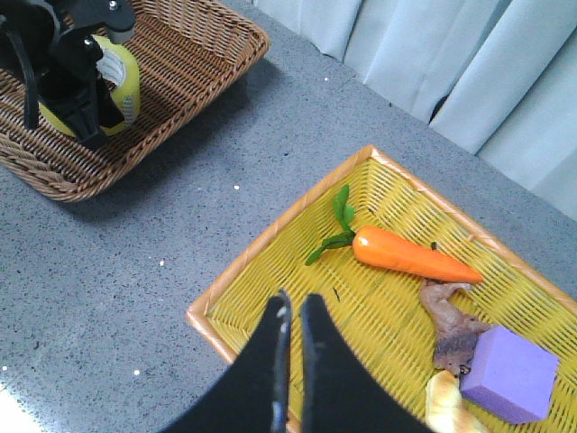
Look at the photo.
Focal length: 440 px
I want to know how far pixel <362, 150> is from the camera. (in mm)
501
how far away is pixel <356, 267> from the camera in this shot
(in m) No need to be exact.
0.49
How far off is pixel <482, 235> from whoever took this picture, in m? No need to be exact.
0.46
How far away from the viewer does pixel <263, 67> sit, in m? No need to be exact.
0.64
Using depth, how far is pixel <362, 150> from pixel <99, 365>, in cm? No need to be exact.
34
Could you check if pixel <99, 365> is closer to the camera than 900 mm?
yes
